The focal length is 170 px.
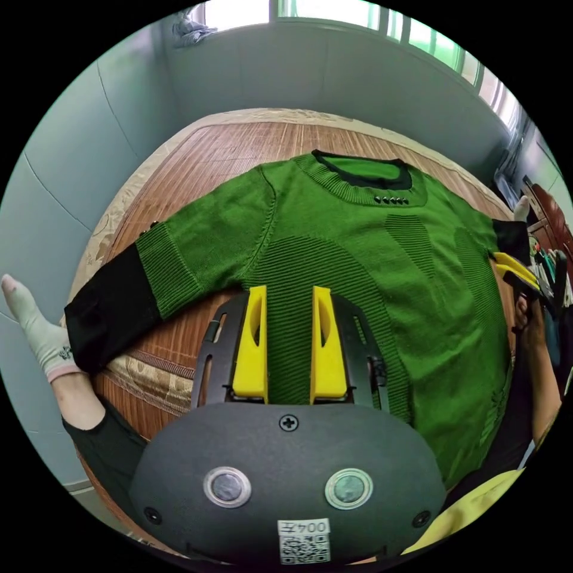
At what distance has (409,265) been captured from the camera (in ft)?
0.67

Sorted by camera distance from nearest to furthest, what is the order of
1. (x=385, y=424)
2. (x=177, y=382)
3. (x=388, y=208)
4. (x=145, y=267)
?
(x=385, y=424) < (x=177, y=382) < (x=145, y=267) < (x=388, y=208)

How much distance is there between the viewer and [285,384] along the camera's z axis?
15.4cm

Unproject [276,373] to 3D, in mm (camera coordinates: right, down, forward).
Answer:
(-13, 81, 158)

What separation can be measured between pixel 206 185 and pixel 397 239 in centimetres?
33.9

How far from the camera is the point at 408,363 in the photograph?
0.16m

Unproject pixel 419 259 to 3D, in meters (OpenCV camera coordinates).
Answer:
(0.199, -0.049, 0.207)

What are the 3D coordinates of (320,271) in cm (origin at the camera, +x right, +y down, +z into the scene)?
(3.8, -2.5, 19.7)

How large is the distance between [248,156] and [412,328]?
0.43 meters

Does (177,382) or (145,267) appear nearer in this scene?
(177,382)

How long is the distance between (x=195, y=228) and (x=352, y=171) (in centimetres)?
30.3

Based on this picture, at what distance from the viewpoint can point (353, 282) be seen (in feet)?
0.64

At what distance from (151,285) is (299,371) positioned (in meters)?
0.22

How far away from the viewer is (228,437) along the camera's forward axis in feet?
0.13

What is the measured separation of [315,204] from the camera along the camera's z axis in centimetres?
23.3

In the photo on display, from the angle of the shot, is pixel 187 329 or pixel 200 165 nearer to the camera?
pixel 187 329

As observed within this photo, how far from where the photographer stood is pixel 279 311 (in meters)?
0.18

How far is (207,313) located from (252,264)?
7.9cm

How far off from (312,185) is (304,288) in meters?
0.18

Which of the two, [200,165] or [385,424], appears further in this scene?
[200,165]

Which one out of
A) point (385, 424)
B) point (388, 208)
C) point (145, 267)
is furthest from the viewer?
point (388, 208)

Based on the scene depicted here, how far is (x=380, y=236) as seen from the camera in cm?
21.7

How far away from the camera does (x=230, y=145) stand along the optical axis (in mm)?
303
